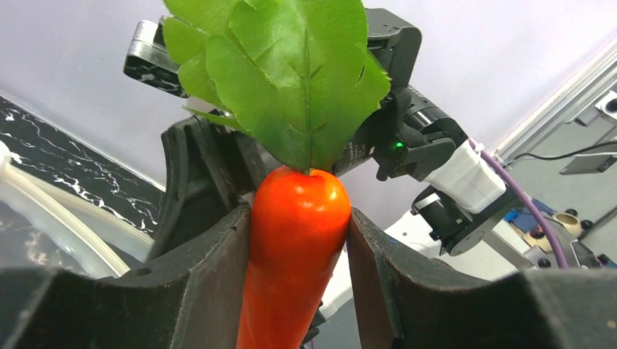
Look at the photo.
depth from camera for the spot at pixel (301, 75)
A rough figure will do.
Looks like 11 centimeters.

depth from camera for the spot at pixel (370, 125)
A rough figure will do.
Looks like 24 centimeters.

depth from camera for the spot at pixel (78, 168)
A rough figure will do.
Looks like 55 centimeters.

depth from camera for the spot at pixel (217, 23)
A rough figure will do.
Looks like 10 centimeters.

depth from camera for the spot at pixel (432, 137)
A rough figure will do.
Looks like 24 centimeters.

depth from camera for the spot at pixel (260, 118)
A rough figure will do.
Looks like 11 centimeters.

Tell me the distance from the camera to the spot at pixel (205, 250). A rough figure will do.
About 9 centimeters.

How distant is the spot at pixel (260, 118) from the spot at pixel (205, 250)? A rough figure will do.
About 5 centimeters.

